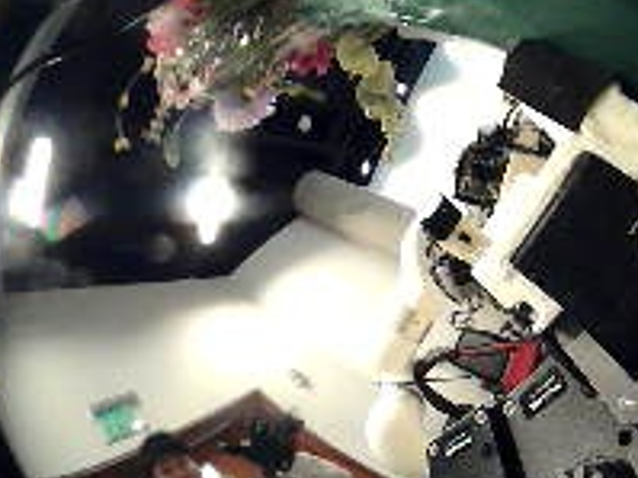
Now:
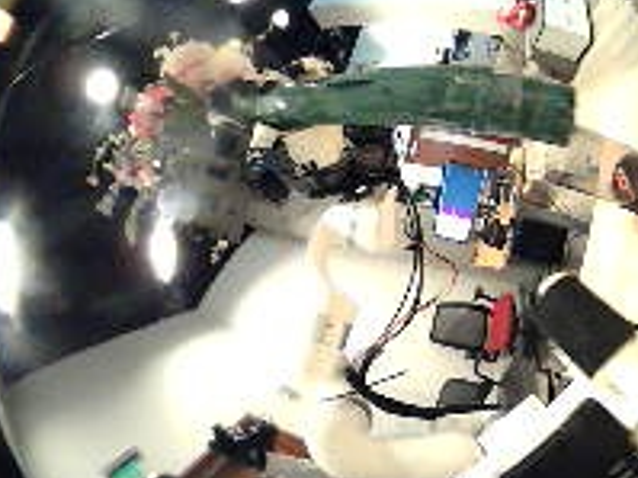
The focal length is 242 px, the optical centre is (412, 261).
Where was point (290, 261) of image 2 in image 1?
[331, 255]
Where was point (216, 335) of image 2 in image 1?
[243, 307]
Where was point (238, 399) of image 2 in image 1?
[247, 373]
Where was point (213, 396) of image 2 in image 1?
[228, 364]
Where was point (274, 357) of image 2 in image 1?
[295, 342]
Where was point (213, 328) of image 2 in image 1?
[241, 300]
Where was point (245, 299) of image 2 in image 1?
[279, 280]
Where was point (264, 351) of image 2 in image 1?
[287, 334]
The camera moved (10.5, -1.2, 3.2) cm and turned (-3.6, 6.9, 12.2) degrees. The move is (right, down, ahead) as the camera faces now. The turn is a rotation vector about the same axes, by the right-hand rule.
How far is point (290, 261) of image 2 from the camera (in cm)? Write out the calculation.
Same point in image 1: (331, 255)
Lens distortion: too large to triangulate
Depth by eye ≈ 263.4 cm
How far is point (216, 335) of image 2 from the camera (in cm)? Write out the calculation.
Same point in image 1: (243, 307)
Lens distortion: too large to triangulate
Depth by eye ≈ 182.2 cm
